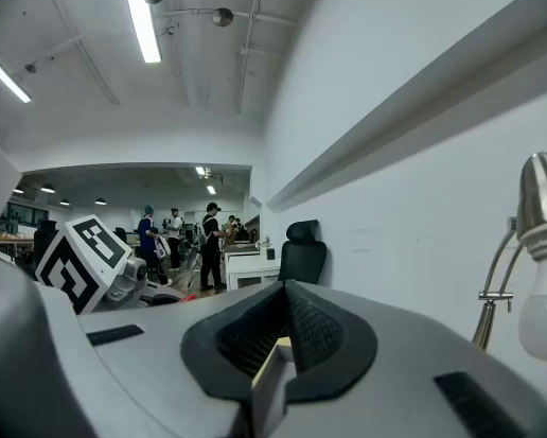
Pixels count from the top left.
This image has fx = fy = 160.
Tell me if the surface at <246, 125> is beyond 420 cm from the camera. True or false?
False
